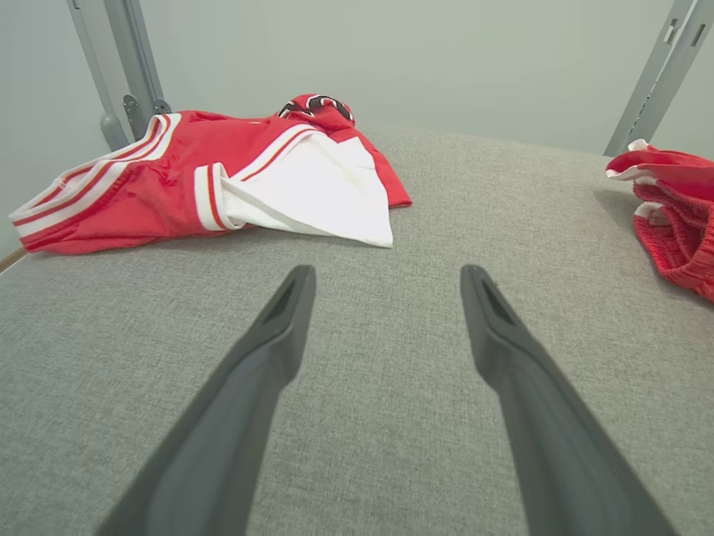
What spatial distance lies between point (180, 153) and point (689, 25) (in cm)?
80.9

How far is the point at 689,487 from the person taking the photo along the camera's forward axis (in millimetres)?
154

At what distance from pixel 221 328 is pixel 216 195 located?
8.4 cm

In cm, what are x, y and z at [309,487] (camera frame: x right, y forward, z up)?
(-2.0, 15.9, -9.5)

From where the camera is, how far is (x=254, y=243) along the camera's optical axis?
25.7 cm

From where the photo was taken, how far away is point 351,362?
7.69 inches

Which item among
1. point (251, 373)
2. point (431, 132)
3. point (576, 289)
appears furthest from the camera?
point (431, 132)

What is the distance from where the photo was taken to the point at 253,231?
10.47 inches

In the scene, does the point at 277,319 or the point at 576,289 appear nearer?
the point at 277,319

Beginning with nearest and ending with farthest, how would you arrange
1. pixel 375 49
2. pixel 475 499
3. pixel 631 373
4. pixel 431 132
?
pixel 475 499
pixel 631 373
pixel 431 132
pixel 375 49

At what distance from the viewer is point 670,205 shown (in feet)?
0.83

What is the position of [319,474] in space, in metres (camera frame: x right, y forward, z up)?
(-0.016, 0.162, -0.091)

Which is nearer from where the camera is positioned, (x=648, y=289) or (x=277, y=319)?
(x=277, y=319)

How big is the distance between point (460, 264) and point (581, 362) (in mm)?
92

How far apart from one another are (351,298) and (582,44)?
0.69 metres

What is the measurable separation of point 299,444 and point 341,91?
718 mm

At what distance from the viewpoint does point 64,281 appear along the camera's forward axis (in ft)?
0.78

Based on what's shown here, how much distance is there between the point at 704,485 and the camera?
15.4 centimetres

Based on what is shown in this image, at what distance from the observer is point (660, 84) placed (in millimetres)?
607

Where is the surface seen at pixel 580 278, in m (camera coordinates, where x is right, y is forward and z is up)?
(0.151, 0.237, -0.007)

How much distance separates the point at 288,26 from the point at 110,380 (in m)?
0.71

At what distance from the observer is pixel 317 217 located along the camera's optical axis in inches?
10.04

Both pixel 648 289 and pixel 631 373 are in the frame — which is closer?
pixel 631 373
